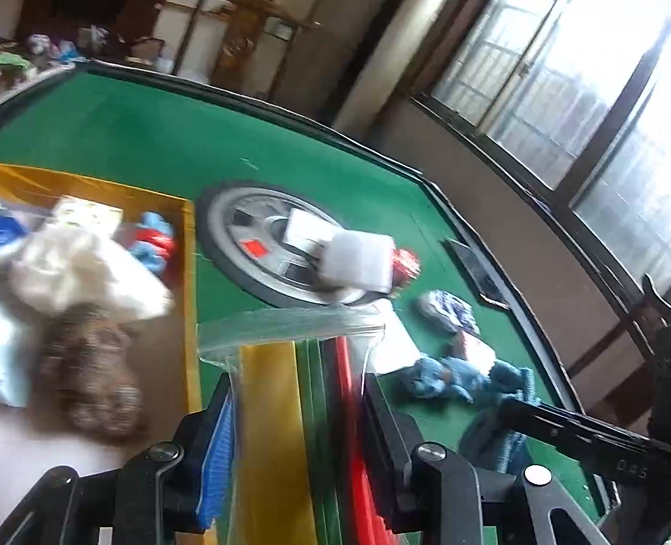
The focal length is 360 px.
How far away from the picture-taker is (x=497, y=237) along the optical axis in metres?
1.458

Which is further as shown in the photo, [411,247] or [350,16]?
[350,16]

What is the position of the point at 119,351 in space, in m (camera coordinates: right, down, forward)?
(-0.112, 0.041, 0.164)

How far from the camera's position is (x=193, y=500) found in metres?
0.061

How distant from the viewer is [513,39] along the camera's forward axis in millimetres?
1637

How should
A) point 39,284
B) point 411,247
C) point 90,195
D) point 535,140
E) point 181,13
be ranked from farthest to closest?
point 181,13 → point 535,140 → point 411,247 → point 90,195 → point 39,284

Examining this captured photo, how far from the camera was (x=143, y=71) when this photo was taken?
580mm

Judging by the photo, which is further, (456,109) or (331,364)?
(456,109)

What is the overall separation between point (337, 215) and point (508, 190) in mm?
1227

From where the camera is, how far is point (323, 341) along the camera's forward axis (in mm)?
124

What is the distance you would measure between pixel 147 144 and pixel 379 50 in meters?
1.921

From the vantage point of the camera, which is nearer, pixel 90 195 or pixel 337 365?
pixel 337 365

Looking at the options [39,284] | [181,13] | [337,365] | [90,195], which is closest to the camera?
[337,365]

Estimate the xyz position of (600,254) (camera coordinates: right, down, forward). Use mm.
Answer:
(971, -78, 1071)

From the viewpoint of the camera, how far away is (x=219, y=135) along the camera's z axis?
0.525 meters

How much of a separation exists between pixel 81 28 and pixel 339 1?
1.668 m

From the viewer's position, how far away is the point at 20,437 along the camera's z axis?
123mm

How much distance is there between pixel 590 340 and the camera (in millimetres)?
1008

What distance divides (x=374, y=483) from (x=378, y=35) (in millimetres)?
2276

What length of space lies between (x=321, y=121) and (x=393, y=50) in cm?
65.4

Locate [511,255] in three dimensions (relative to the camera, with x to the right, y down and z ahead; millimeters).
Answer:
(724, -75, 1381)

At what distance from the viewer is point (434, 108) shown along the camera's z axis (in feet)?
6.653

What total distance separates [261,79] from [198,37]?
0.526 meters
